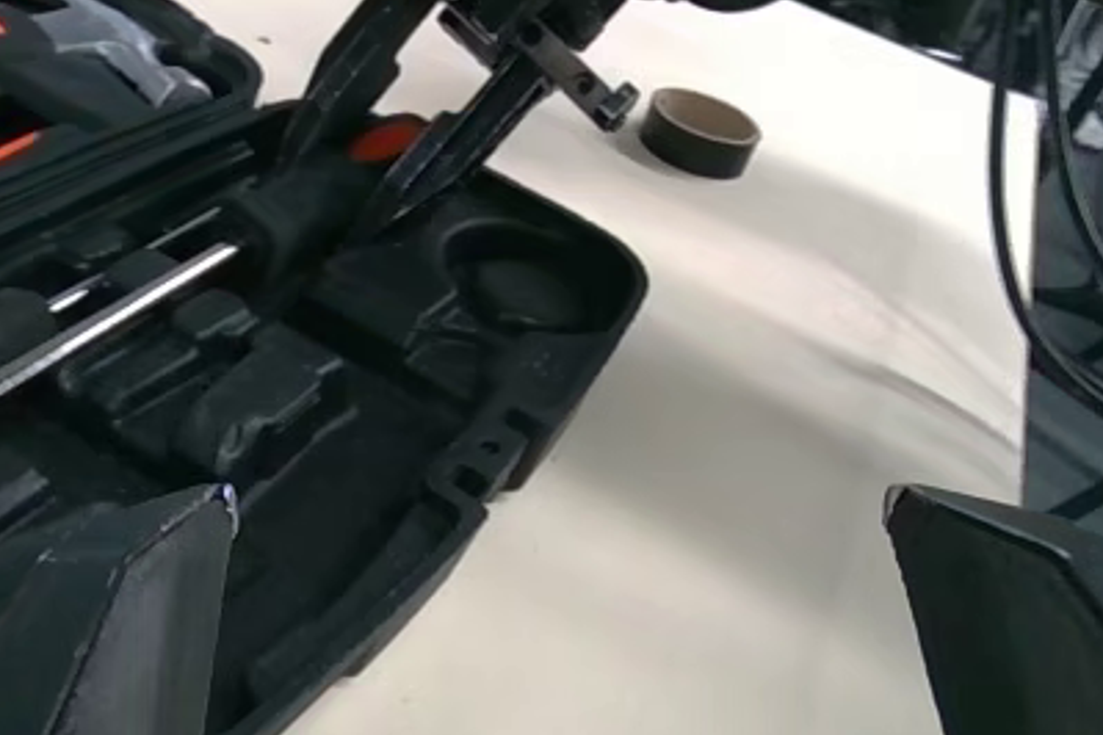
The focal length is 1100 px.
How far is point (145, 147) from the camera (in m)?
0.305
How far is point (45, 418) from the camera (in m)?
0.238
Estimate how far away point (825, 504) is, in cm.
31.5
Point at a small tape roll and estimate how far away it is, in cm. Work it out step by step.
Pixel: (692, 131)
Edges: (644, 116), (752, 152)
Size in the image = √((752 − 644)² + (152 − 116)²) = 114 px
True size ≈ 4.8 cm
Distance from the camera = focal length × true size ÷ size in the image = 1100 × 4.8 ÷ 114 = 46.3 cm
